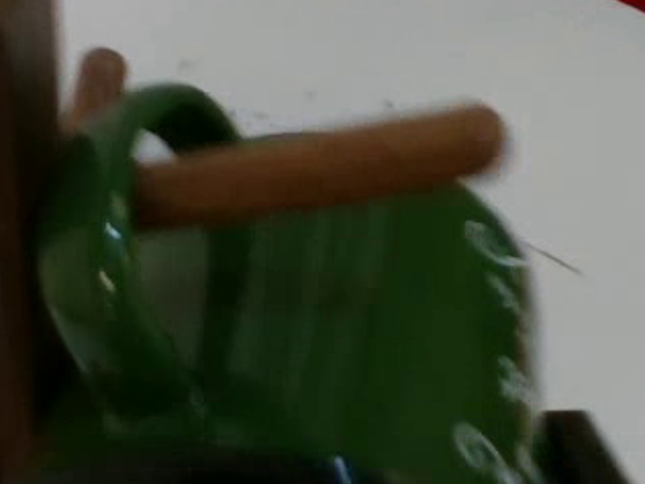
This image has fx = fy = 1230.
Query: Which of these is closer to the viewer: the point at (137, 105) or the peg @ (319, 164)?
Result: The closer one is the peg @ (319, 164).
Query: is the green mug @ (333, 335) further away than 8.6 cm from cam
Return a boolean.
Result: True
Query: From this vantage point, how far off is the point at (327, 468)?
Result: Estimated at 14.6 cm.
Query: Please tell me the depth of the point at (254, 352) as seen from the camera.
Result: About 16.4 cm from the camera.
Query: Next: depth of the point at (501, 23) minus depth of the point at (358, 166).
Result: My estimate is 45.4 cm.
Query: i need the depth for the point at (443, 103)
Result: Roughly 56.6 cm from the viewpoint.
